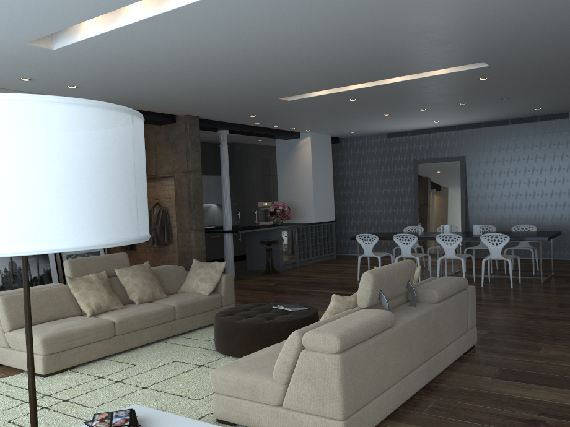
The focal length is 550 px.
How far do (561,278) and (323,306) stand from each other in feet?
13.8

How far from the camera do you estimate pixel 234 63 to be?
19.8ft

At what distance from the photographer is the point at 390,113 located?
33.4ft

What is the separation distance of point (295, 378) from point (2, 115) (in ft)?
7.91

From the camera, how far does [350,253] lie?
1409 centimetres

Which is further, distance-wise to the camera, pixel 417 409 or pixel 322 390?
pixel 417 409

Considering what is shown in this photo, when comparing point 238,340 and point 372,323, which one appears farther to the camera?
point 238,340

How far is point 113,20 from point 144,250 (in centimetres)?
612

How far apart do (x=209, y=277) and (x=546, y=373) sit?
381cm

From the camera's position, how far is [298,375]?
320 cm

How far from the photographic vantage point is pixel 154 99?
790 cm

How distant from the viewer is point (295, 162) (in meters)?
12.7

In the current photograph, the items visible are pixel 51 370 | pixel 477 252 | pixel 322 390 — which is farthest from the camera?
pixel 477 252

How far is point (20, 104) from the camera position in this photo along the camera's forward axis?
4.11 ft

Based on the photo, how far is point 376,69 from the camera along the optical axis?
21.7 feet

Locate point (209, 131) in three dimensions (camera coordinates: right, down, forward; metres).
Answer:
(-1.58, -1.73, 11.56)

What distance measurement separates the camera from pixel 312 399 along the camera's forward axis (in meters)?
3.15

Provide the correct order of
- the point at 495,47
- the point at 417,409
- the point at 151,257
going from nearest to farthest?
1. the point at 417,409
2. the point at 495,47
3. the point at 151,257

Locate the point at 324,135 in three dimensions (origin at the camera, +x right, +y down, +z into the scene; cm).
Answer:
(95, -184, 1300)

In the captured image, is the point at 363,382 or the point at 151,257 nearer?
the point at 363,382

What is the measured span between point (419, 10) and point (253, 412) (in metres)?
3.43

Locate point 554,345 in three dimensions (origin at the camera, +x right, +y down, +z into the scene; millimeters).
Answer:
(2508, 1226, 5098)

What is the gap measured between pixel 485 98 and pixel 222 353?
20.8ft
